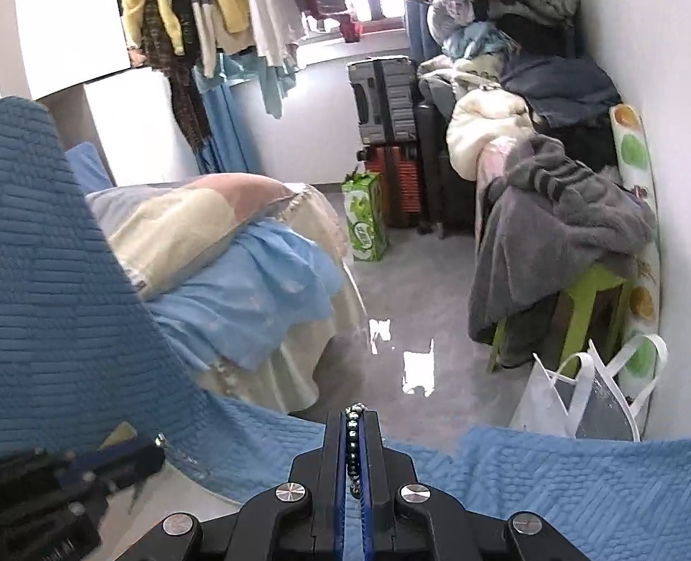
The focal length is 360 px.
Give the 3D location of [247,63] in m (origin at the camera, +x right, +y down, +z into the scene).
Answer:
(-0.478, -1.098, 1.516)

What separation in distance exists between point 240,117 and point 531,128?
1.967 m

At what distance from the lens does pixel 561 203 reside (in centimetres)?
57.8

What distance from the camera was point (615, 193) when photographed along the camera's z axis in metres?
0.560

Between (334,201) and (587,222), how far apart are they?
1.803 meters

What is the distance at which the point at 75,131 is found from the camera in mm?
1470

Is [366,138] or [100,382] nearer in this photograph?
[100,382]

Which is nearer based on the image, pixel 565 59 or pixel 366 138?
pixel 565 59

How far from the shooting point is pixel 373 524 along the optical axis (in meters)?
0.066

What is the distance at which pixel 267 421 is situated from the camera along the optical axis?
0.436 meters

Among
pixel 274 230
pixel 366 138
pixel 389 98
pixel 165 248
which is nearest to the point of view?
pixel 165 248

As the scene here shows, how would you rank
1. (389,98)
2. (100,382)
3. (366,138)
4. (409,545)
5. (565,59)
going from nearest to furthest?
(409,545) < (100,382) < (565,59) < (389,98) < (366,138)

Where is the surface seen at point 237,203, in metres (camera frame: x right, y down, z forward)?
(-0.184, -0.136, 0.593)

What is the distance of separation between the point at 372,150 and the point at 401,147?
5.20 inches

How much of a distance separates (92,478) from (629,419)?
27.09 inches

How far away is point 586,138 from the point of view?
0.752 metres

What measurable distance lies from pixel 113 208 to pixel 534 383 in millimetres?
817

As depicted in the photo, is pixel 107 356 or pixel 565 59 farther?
pixel 565 59

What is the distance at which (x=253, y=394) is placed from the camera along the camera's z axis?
0.638 meters

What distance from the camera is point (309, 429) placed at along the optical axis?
1.362ft

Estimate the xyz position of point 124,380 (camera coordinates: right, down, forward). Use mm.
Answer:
(-269, 112, 364)

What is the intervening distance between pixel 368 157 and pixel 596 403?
4.425ft

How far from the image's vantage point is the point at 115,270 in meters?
0.365
